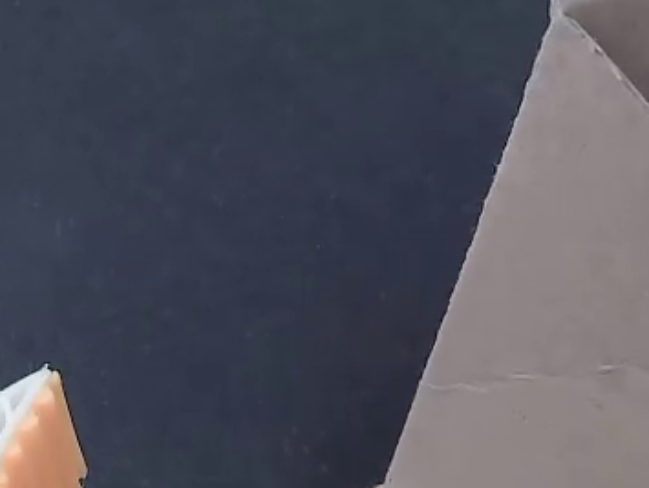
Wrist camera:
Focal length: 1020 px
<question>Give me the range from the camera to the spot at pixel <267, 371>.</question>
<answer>About 29.8 cm from the camera.</answer>
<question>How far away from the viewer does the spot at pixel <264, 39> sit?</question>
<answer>I'd estimate 33.6 cm.</answer>
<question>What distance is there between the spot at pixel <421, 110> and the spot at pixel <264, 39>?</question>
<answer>Somewhere around 5.9 cm.</answer>
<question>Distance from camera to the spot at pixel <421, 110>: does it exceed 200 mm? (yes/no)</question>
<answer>yes</answer>
